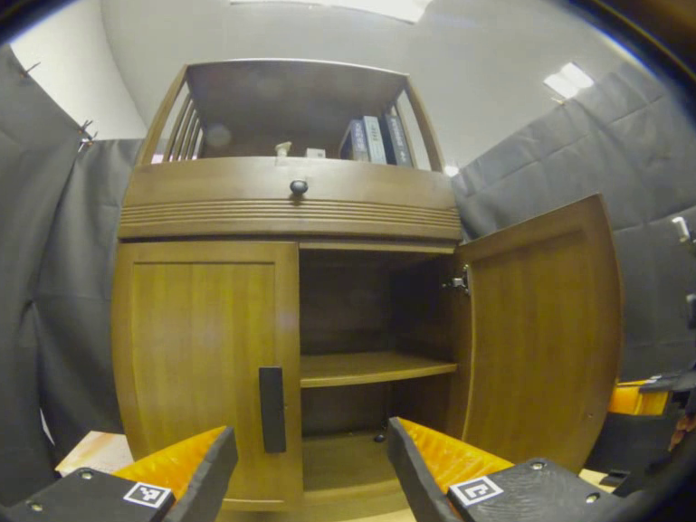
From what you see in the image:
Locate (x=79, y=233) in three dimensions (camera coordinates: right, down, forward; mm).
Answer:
(-1002, -153, 743)

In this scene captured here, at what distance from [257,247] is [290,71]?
64.1 cm

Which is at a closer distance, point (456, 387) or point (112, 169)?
point (456, 387)

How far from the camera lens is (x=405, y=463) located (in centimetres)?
10.1

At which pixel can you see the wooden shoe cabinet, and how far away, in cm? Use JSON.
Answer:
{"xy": [291, 206], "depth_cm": 43.8}

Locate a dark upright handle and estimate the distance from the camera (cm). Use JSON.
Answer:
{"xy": [272, 396], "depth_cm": 33.2}

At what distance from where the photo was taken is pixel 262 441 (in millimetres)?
344

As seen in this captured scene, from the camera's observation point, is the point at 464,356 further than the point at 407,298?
No

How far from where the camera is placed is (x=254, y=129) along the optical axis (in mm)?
874

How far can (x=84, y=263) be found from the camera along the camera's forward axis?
2.393 feet

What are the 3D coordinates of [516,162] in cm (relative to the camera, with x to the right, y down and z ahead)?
(74.2, -49.5, 104.1)

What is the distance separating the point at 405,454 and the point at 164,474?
0.109m

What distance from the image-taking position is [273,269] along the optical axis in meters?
0.407

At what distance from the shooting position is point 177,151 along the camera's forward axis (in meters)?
0.604

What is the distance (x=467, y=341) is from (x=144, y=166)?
0.655 meters

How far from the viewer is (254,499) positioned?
1.046 feet

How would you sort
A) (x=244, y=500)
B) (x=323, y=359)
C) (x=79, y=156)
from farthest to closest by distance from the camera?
(x=79, y=156)
(x=323, y=359)
(x=244, y=500)

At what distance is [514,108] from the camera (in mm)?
1546

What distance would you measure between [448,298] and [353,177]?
11.58 inches

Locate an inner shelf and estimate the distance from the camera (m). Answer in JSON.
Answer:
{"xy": [371, 368], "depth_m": 0.464}
